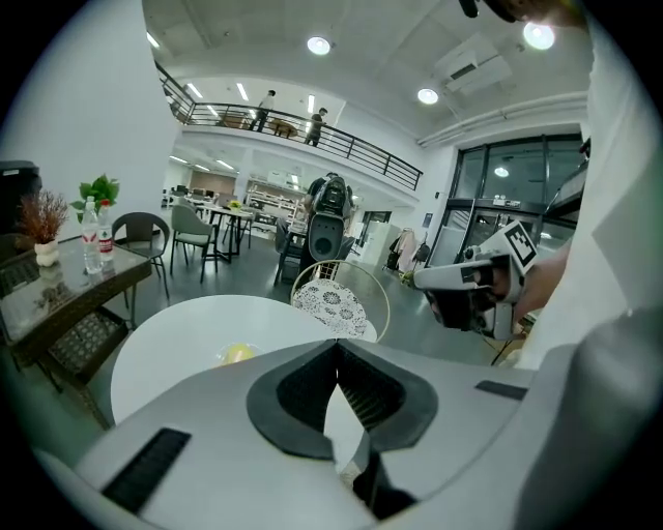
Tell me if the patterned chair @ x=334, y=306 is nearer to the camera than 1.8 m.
yes
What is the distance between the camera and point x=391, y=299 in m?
3.02
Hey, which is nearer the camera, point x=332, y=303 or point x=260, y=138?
point x=332, y=303
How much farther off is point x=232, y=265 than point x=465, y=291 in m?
1.89
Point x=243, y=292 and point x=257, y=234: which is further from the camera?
point x=257, y=234
